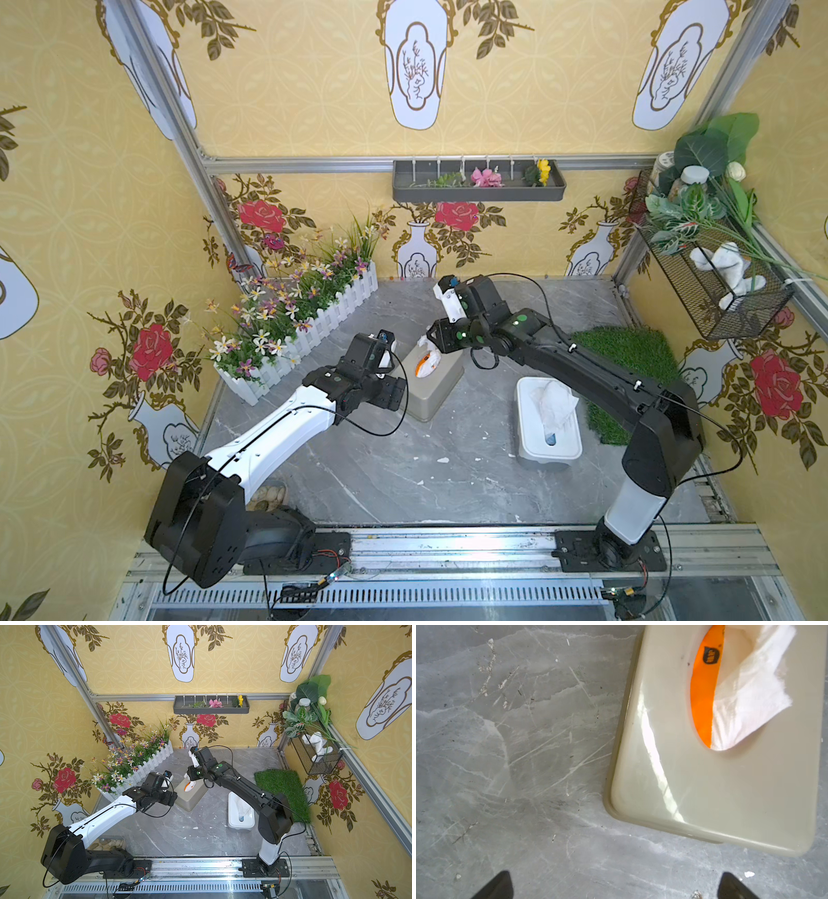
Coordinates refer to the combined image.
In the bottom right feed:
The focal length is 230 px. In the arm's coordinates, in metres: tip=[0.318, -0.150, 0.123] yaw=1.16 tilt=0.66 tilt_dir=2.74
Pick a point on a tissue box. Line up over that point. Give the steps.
Tissue box: at (717, 787)
Going straight down, the gripper lands at: (612, 840)
Gap right in the picture ≈ 0.063 m
Gap up in the picture ≈ 0.039 m
Picture right, in the arm's axes = (cos(yaw), sin(yaw)) = (cos(1.16), sin(1.16)) = (0.399, 0.917)
Picture up, in the arm's axes = (-sin(yaw), cos(yaw)) = (-0.917, 0.399)
Move = gap right × picture right + gap up × picture up = 0.063 × (0.399, 0.917) + 0.039 × (-0.917, 0.399) = (-0.011, 0.073) m
Target = tip + move = (0.318, -0.150) + (-0.011, 0.073) = (0.307, -0.077) m
Distance to move = √((-0.011)² + 0.073²) = 0.074 m
Lined up before moving (within 0.02 m)? 0.074 ≥ 0.02, so no
